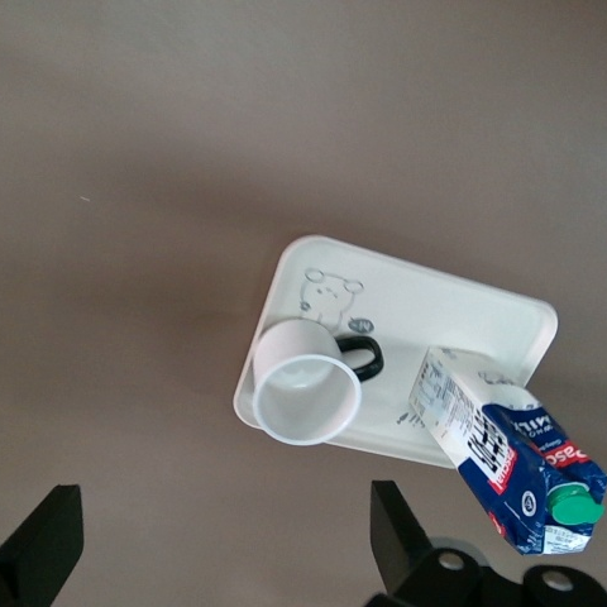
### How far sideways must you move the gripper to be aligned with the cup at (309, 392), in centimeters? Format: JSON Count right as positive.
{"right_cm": 6.1}

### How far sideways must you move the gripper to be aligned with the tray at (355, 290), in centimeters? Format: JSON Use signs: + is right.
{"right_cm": 10.3}

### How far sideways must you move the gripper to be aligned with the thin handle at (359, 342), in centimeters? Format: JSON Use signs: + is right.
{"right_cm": 11.0}

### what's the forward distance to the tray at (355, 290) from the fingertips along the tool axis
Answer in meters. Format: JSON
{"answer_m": 0.324}

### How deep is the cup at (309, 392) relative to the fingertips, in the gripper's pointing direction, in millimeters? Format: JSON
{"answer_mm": 352}

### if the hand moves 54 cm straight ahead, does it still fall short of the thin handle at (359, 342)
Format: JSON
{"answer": false}

